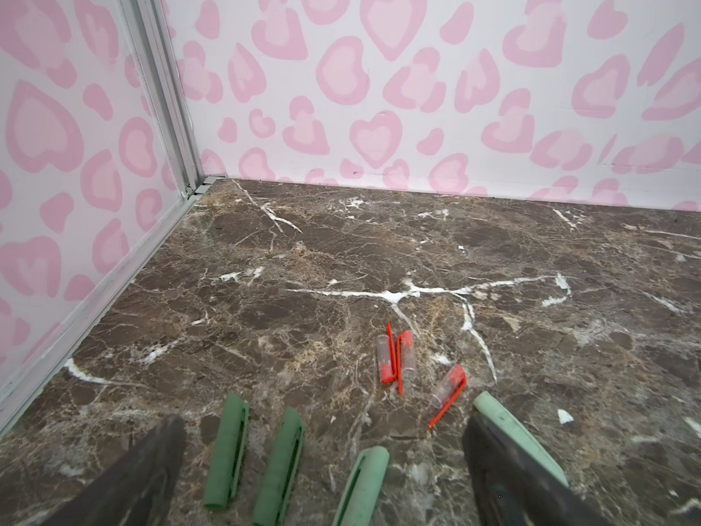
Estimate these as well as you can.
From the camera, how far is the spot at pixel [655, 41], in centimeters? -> around 35.8 centimeters
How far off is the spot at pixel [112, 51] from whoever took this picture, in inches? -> around 12.4 inches
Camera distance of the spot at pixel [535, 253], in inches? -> around 13.6 inches
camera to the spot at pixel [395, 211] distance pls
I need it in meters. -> around 0.392 meters
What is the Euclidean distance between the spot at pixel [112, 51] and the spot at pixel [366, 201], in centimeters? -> around 34.3 centimeters
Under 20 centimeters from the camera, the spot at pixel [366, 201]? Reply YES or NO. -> NO
